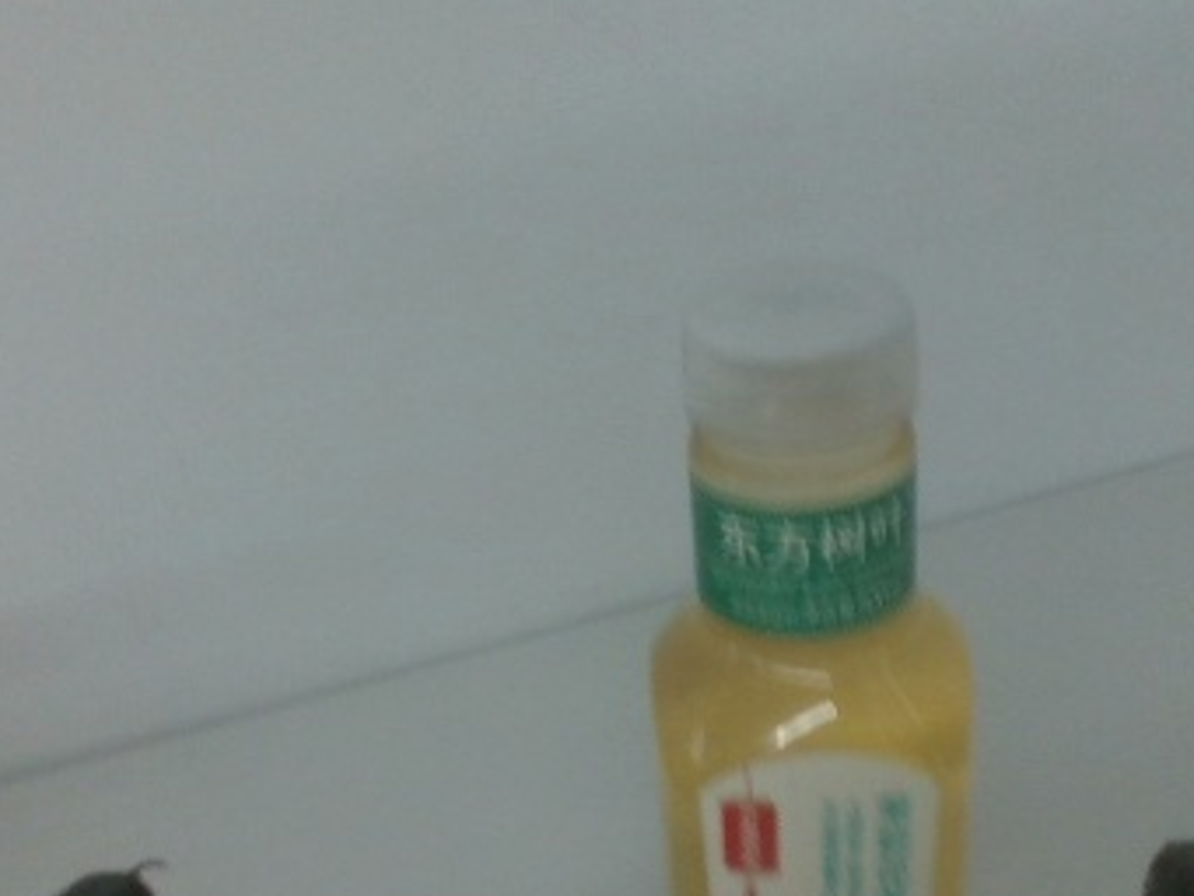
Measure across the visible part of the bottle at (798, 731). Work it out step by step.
Real size ≈ 5.8 cm
Edge pixels: (656, 731), (971, 731)
Apparent size = 971 - 656 = 315 px
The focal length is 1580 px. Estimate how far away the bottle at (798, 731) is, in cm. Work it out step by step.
Depth = focal length · real size / apparent size = 1580 · 5.8 / 315 = 29.1 cm
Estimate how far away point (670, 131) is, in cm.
49.4
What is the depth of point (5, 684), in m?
0.50
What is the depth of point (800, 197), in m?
0.52
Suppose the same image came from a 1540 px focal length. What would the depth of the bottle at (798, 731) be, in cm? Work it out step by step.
Depth = focal length · real size / apparent size = 1540 · 5.8 / 315 = 28.4 cm
